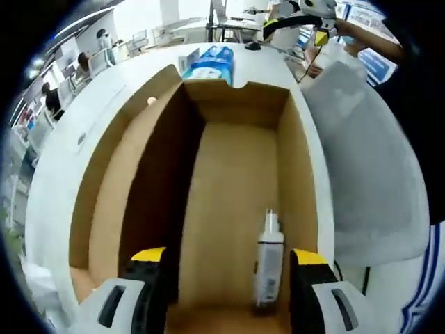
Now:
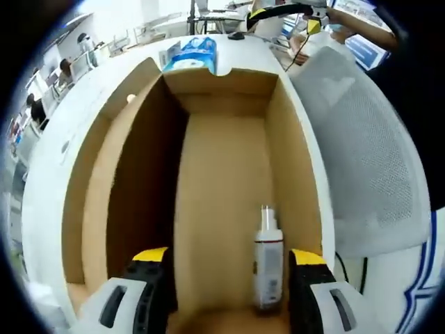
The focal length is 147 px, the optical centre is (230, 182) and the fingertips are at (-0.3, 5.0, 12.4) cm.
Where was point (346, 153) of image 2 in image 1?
[352, 165]
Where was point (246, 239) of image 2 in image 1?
[249, 239]
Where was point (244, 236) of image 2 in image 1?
[248, 237]
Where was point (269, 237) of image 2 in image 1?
[271, 239]
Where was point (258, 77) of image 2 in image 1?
[271, 91]
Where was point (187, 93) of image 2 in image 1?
[205, 101]
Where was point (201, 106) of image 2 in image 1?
[218, 113]
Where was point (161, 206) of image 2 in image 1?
[174, 204]
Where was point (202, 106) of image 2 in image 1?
[218, 113]
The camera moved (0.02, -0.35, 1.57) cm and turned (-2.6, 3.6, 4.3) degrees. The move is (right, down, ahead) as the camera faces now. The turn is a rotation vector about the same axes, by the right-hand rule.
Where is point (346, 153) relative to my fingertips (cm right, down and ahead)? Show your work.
Same point in image 1: (352, 165)
Lens distortion: too large to triangulate
Depth by eye: about 20.0 cm
Right of the camera: about 21.0 cm
Down from the camera: about -5.2 cm
Offset = (right, down, depth) - fingertips = (21.0, -5.2, 20.0) - (-0.3, 5.0, 12.4) = (21.3, -10.2, 7.6) cm
Between the fingers? no
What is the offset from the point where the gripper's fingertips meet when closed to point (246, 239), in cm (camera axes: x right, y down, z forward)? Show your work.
Same point in image 1: (249, 239)
Lens distortion: small
Corrected for the turn = (249, 239) rotated by (2.6, -3.6, -4.3) degrees = (243, 230)
Disparity in y = 230 - 239 = -9 px, too small to triangulate
Depth by eye: about 16.3 cm
Right of the camera: about 1.9 cm
Down from the camera: about 6.7 cm
Offset = (right, down, depth) - fingertips = (1.9, 6.7, 16.3) - (-0.3, 5.0, 12.4) = (2.2, 1.7, 3.9) cm
Between the fingers? no
